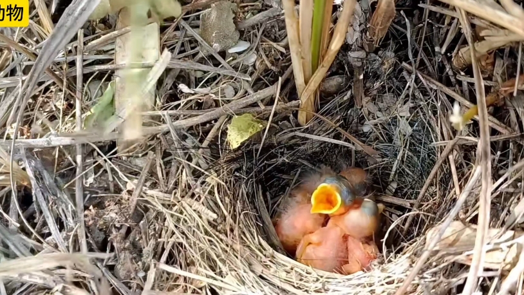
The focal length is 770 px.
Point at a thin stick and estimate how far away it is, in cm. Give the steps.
Location: (78, 147)
Edges: (80, 29), (80, 251)
Size in pixels = 251 - 29 = 222 px
Actual size ~ 10.5 cm
Depth = focal length * actual size / size in pixels = 770 * 10.5 / 222 = 36.4 cm
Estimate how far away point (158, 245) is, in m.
0.361
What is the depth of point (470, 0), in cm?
28.9
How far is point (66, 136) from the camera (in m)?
0.366
